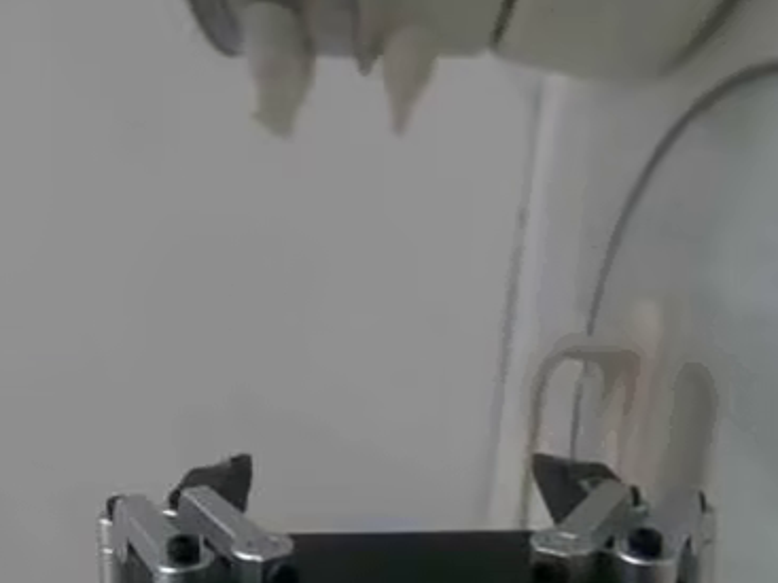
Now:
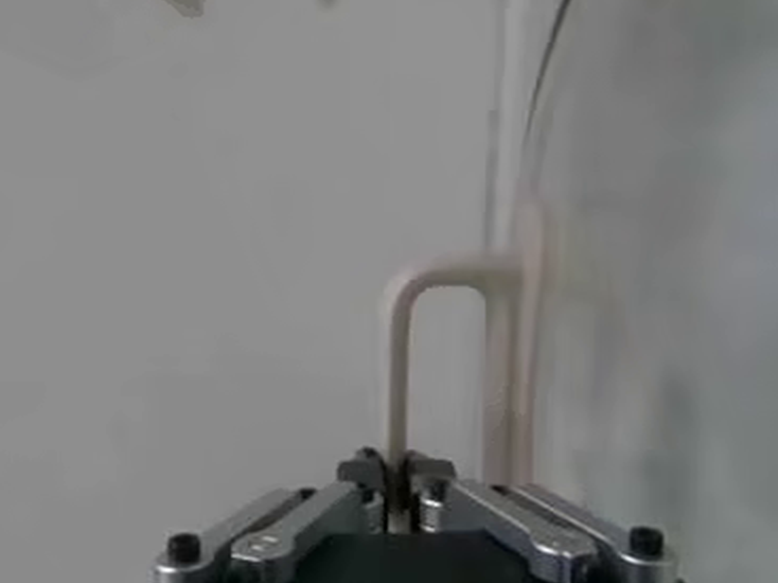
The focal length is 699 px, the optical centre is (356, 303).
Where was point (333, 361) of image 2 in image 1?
[358, 425]
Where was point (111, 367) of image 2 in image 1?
[152, 414]
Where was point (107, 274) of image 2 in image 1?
[158, 328]
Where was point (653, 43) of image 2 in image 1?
[662, 195]
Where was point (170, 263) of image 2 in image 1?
[217, 323]
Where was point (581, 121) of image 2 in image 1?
[600, 241]
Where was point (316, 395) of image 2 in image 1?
[339, 455]
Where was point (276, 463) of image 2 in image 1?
[296, 516]
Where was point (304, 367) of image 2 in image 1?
[330, 429]
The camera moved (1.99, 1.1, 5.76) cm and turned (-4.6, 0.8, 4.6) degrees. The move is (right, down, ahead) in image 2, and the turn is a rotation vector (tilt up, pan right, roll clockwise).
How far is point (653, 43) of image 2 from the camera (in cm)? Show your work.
In image 1: (662, 195)
Lens distortion: small
Corrected for the turn = (662, 195) rotated by (4.6, -0.8, -4.6) degrees = (644, 113)
Parallax in y = 113 − 43 = 70 px
Pixels from centre = 113 − 303 = -190 px
Depth = (focal length × move down − pixels from centre × move ahead) / parallax = (699 × 1.1 − (-190) × 5.76) / 70 = (768.9 − (-1094.4)) / 70 = 1863.3 / 70 = 26.6 cm
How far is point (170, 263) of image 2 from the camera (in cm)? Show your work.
In image 1: (217, 323)
Lens distortion: small
Corrected for the turn = (217, 323) rotated by (4.6, -0.8, -4.6) degrees = (207, 278)
Parallax in x = 207 − 170 = 37 px
Pixels from centre = 207 − 356 = -149 px
Depth = (focal length × move right − pixels from centre × move ahead) / parallax = (699 × 1.99 − (-149) × 5.76) / 37 = (1391.01 − (-858.24)) / 37 = 2249.25 / 37 = 60.8 cm
